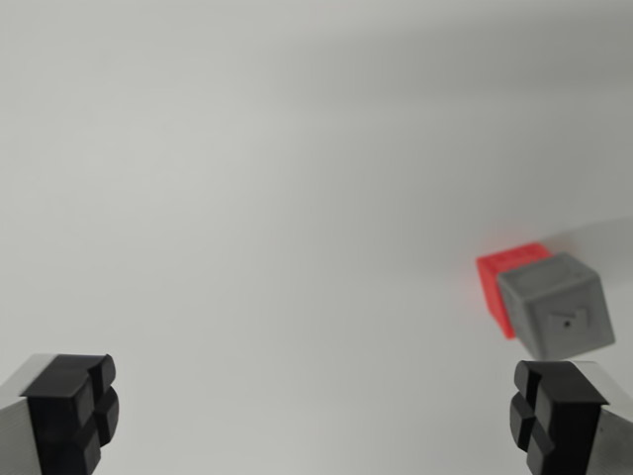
Please report the distance between the lens and the red cube. In centimeters, please. Roughly is fine. Tell me briefly.
It's 41 cm away.
Range to the grey cube in centimeters? Roughly is fine. Tell me briefly.
Maybe 35 cm.
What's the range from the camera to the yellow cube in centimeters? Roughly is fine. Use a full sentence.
I can't tell, because I don't see any yellow cube.
